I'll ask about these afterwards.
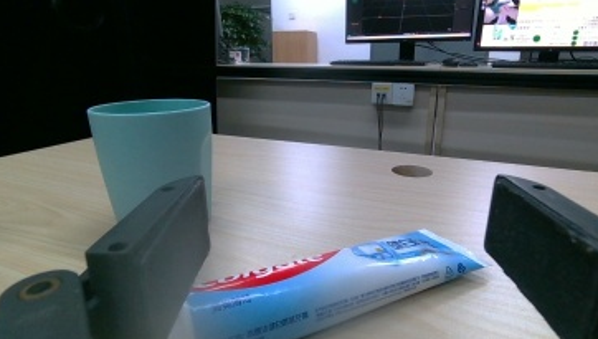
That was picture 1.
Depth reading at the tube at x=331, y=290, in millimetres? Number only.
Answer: 179
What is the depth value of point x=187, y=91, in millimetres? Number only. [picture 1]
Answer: 1563
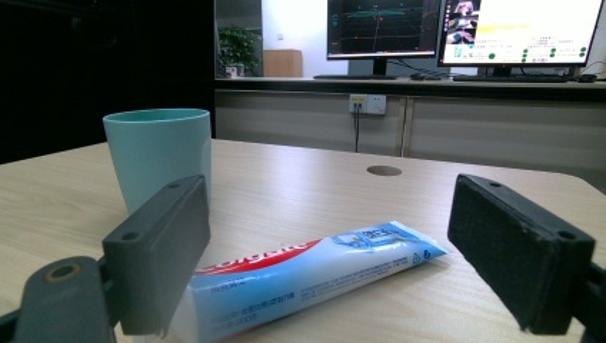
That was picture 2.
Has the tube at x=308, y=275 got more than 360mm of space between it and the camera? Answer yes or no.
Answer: no
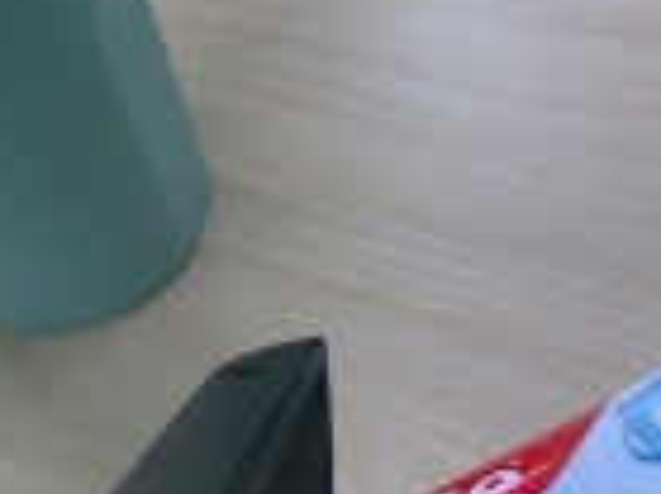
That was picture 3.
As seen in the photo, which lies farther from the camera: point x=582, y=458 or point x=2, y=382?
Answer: point x=2, y=382
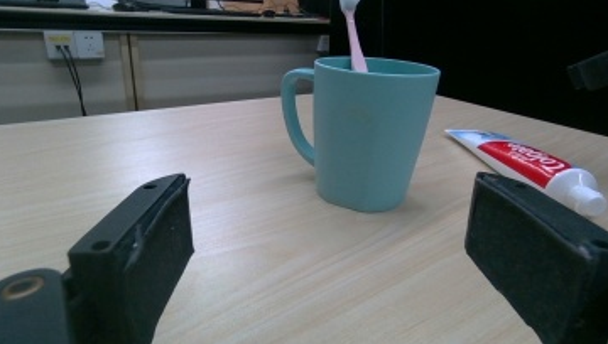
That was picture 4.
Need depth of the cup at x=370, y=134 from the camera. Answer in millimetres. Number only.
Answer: 239
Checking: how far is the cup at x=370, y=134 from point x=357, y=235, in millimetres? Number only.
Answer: 67
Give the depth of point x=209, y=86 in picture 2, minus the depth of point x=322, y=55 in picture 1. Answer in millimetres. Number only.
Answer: -808
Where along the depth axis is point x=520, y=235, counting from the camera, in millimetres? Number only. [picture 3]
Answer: 254
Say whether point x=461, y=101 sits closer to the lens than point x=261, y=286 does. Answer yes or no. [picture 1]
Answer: no
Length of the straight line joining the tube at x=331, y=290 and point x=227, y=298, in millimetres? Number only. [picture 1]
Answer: 52
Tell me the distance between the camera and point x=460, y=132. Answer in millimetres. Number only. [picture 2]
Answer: 1344
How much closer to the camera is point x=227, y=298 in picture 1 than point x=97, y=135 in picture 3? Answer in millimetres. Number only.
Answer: 80
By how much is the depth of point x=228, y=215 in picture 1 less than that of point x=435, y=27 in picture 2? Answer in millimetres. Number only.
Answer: 1212
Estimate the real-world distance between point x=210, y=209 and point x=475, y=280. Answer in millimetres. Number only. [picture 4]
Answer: 174
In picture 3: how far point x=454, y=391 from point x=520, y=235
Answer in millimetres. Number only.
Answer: 49
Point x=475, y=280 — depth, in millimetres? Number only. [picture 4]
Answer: 207
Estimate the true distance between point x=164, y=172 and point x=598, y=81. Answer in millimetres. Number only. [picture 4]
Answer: 360
